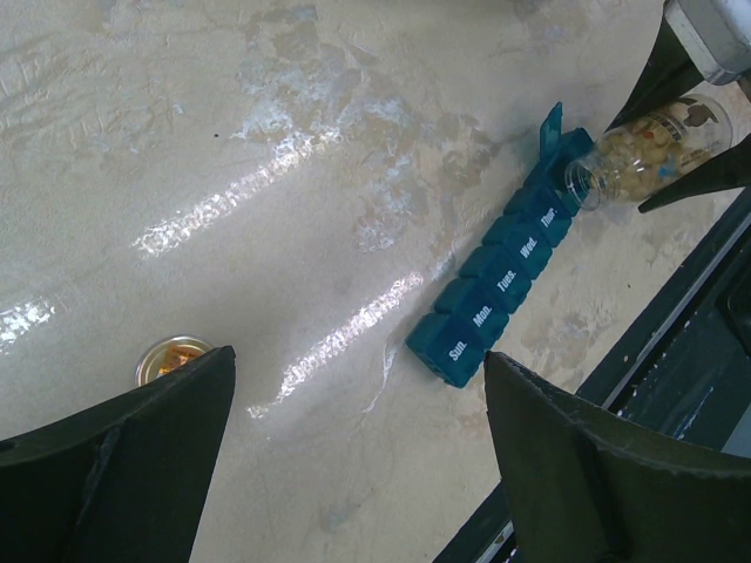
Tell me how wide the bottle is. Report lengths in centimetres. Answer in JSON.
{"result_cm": 4.5}
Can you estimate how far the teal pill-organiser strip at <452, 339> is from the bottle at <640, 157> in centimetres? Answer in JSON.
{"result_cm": 16.3}
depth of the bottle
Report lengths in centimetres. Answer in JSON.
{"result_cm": 28.0}
